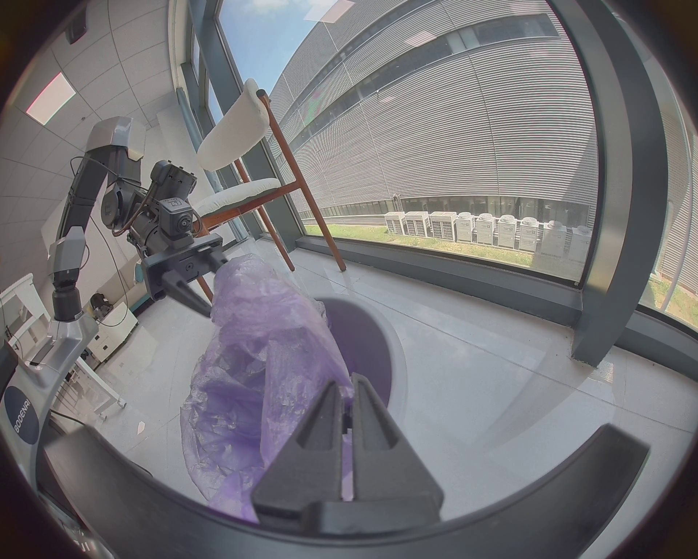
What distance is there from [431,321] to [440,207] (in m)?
0.31

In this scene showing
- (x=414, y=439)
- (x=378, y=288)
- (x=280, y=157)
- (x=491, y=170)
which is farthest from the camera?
(x=280, y=157)

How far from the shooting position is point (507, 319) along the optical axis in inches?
13.19

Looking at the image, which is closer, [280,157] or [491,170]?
[491,170]

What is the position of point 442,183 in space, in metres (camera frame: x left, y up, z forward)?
(-0.251, 0.252, 0.425)

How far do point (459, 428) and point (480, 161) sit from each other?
1.712 ft

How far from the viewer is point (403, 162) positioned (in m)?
0.48

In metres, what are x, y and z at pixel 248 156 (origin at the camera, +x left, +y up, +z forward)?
(0.616, 0.771, 0.956)

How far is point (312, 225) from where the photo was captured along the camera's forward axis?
1.16 m

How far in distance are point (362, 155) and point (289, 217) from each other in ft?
2.47

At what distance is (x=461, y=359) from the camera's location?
0.32 meters

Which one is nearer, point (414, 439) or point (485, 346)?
point (414, 439)

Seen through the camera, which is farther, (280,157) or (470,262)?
(280,157)

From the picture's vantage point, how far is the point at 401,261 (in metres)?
0.59

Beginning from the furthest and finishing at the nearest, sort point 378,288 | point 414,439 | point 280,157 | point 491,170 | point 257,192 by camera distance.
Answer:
1. point 280,157
2. point 378,288
3. point 257,192
4. point 491,170
5. point 414,439

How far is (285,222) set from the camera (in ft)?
3.88

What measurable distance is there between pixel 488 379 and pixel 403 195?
53.2 cm

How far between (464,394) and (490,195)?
0.42m

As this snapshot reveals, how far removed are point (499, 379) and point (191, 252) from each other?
49.6 centimetres

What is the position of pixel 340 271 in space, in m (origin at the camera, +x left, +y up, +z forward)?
(0.025, 0.036, 0.774)

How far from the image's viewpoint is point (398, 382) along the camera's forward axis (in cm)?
11.5

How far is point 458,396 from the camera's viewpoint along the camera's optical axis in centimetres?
26.4

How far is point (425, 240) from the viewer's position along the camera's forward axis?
572 mm
